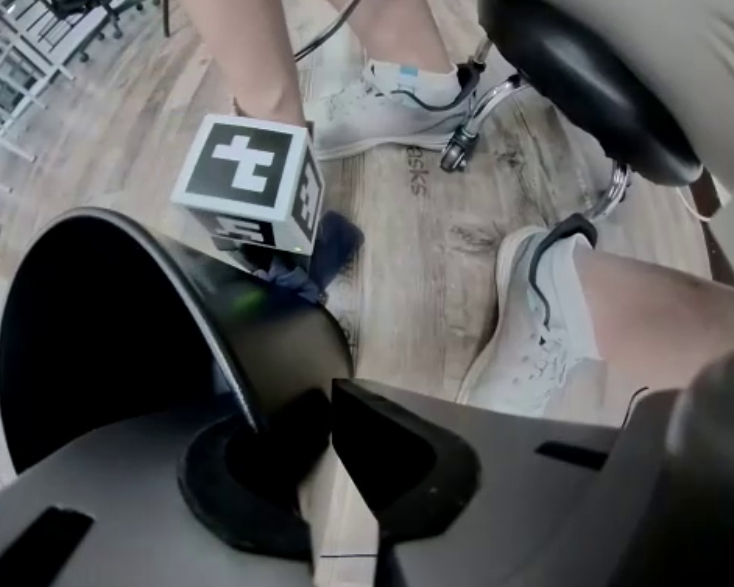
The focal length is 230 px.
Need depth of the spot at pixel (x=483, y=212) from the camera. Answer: 32.5 centimeters.
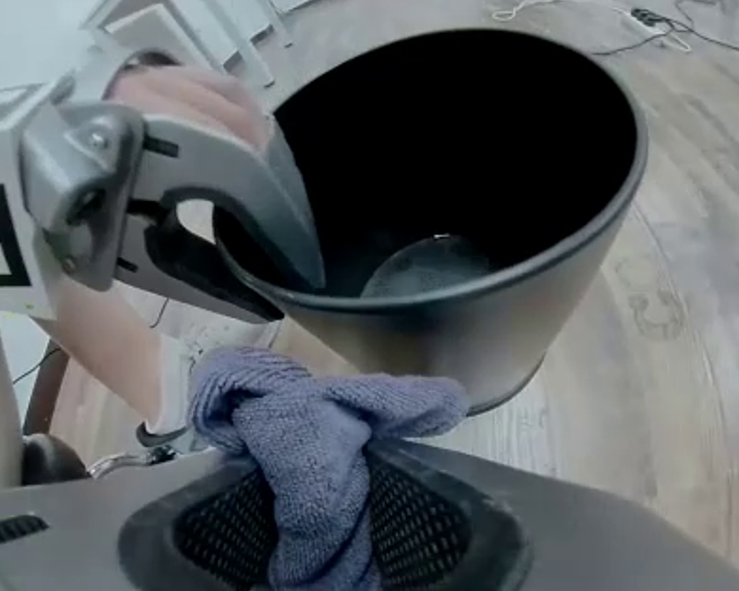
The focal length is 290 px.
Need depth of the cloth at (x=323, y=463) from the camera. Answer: 7.6 centimeters.
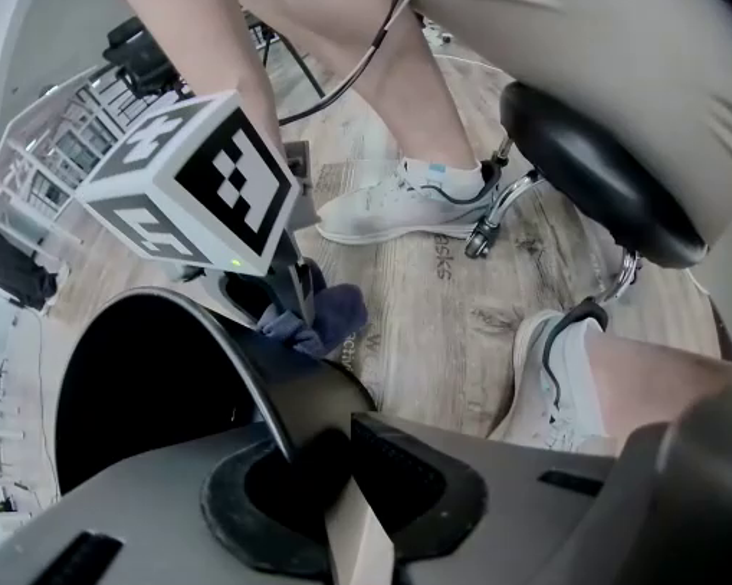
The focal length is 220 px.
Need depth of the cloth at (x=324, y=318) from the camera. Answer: 22.4 centimeters.
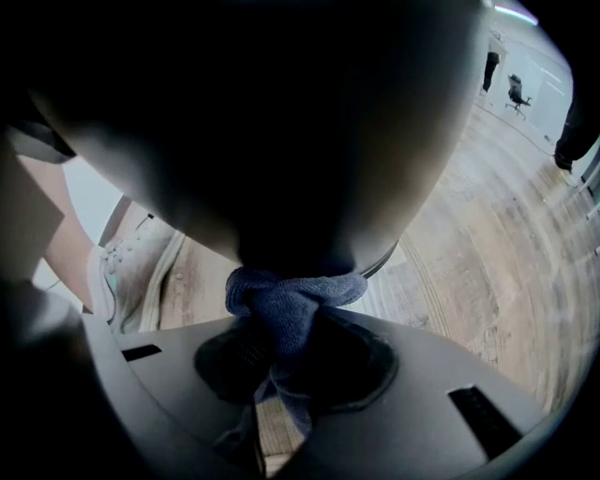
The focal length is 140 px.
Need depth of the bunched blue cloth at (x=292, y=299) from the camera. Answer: 7.5 centimeters.
